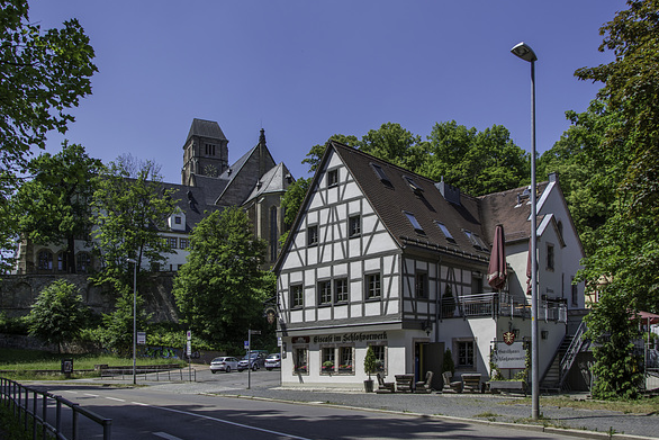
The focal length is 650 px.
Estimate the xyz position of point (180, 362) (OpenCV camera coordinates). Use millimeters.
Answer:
(-11413, 10937, 49635)

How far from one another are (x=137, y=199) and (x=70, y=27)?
50880 millimetres

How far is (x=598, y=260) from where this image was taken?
20642mm

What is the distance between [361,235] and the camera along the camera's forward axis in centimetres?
2950

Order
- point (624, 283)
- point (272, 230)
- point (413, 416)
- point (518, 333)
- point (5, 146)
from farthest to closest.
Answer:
point (272, 230) > point (518, 333) > point (624, 283) > point (413, 416) > point (5, 146)

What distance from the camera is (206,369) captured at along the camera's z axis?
1917 inches

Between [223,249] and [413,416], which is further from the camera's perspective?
[223,249]

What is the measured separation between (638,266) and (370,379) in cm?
1293

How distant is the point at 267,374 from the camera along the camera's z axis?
42.0 m

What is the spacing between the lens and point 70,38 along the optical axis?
11646 millimetres

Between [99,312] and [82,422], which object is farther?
[99,312]

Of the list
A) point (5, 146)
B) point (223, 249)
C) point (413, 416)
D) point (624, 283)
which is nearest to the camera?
point (5, 146)

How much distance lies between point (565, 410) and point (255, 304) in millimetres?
38591

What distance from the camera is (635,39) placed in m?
16.8

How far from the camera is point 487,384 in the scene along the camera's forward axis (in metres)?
24.3

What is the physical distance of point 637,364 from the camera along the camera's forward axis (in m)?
20.9

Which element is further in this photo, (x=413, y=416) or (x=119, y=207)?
(x=119, y=207)

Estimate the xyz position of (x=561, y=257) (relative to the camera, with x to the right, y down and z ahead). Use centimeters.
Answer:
(1274, 204, 3587)

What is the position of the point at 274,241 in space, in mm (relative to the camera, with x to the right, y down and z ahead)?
(-6447, 2523, 76673)

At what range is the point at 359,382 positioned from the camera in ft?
93.3

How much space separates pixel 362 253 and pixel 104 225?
1486 inches

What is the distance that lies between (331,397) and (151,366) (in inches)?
1085

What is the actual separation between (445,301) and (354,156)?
8.18m
